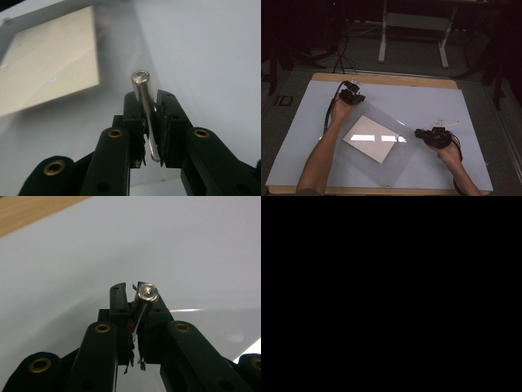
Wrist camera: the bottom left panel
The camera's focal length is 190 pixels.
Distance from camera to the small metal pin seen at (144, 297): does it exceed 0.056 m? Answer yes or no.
yes
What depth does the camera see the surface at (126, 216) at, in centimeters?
That's 20.1 cm.
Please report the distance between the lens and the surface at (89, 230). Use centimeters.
The camera is 18.6 cm from the surface at (89, 230).
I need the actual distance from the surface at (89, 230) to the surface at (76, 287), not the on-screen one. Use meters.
Somewhere around 0.066 m.
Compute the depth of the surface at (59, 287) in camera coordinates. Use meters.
About 0.157 m from the camera.
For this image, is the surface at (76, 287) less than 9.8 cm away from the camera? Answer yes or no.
no
